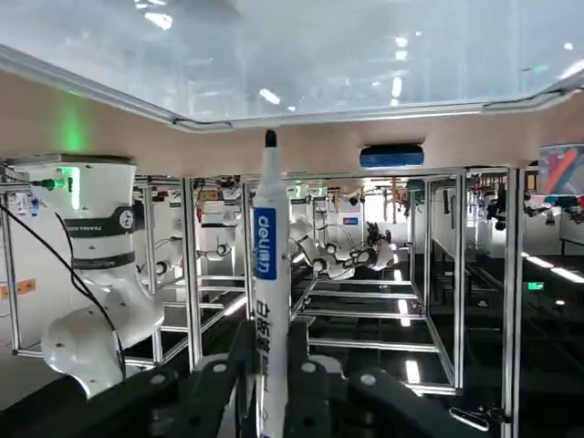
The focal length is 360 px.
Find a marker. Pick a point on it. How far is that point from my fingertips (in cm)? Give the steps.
Where the fingertips would meet: pixel (274, 339), depth ≈ 15.6 cm
Marker: pixel (270, 201), depth ≈ 13.3 cm
Forward = object depth − fingertip depth = 13.3 − 15.6 = -2.3 cm
Right of the fingertips ≈ 0.0 cm
Down from the fingertips ≈ -5.9 cm
Distance = √(forward² + right² + down²) = √((-2.3)² + 0.0² + (-5.9)²) = 6.3 cm
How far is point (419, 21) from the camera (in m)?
0.144
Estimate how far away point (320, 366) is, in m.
0.108
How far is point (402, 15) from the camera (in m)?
0.139
